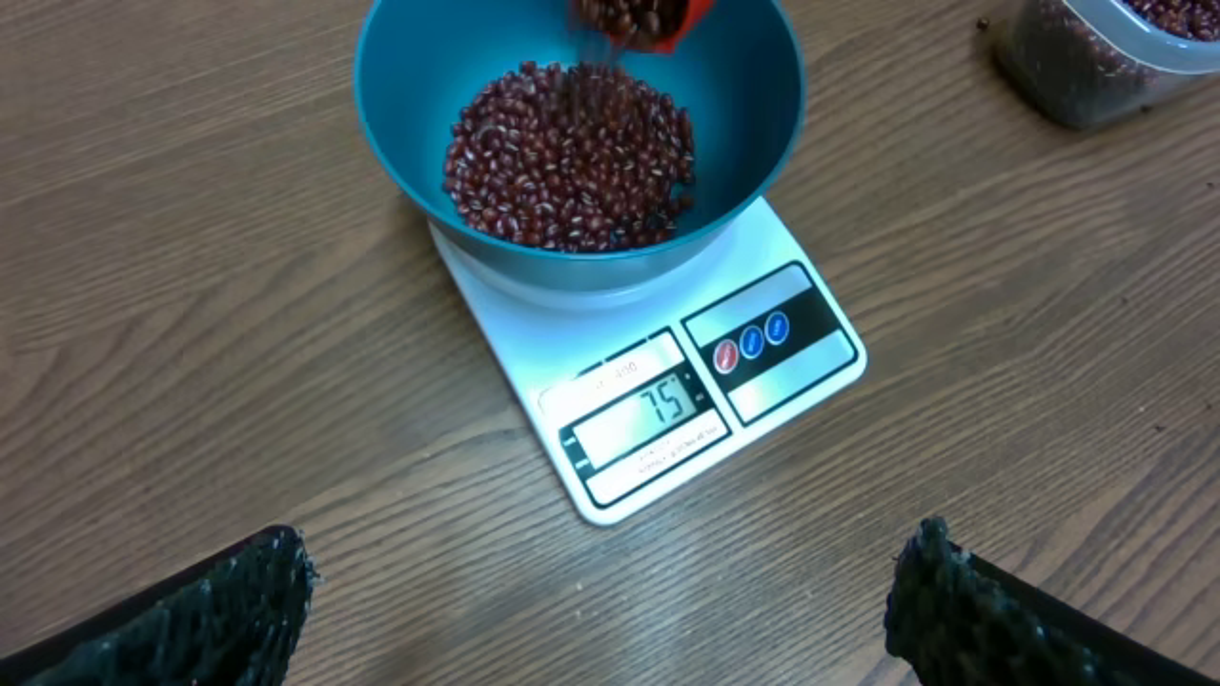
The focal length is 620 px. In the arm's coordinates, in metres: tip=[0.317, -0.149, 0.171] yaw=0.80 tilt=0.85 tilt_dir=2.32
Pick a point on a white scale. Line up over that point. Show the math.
White scale: pixel (662, 368)
Spot straight below the gripper: (585, 587)
Error right in the picture ≈ 0.031 m
Error up in the picture ≈ 0.090 m
Picture right, in the arm's axes = (cos(yaw), sin(yaw)) = (cos(0.80), sin(0.80)) = (0.697, 0.717)
Picture up, in the arm's axes = (-sin(yaw), cos(yaw)) = (-0.717, 0.697)
Move = error right × picture right + error up × picture up = 0.031 × (0.697, 0.717) + 0.090 × (-0.717, 0.697) = (-0.043, 0.085) m
New position = tip + move = (0.317, -0.149) + (-0.043, 0.085) = (0.274, -0.064) m
Distance to move = √((-0.043)² + 0.085²) = 0.095 m
Lined up before the move (within 0.02 m)? 0.095 ≥ 0.02, so no
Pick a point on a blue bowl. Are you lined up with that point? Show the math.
Blue bowl: pixel (439, 48)
Spot straight below the gripper: (585, 587)
Error right in the picture ≈ -0.070 m
Error up in the picture ≈ 0.213 m
Picture right, in the arm's axes = (cos(yaw), sin(yaw)) = (cos(0.80), sin(0.80)) = (0.697, 0.717)
Picture up, in the arm's axes = (-sin(yaw), cos(yaw)) = (-0.717, 0.697)
Move = error right × picture right + error up × picture up = -0.070 × (0.697, 0.717) + 0.213 × (-0.717, 0.697) = (-0.202, 0.098) m
New position = tip + move = (0.317, -0.149) + (-0.202, 0.098) = (0.115, -0.051) m
Distance to move = √((-0.202)² + 0.098²) = 0.225 m
Lined up (within 0.02 m)? 0.225 ≥ 0.02, so no
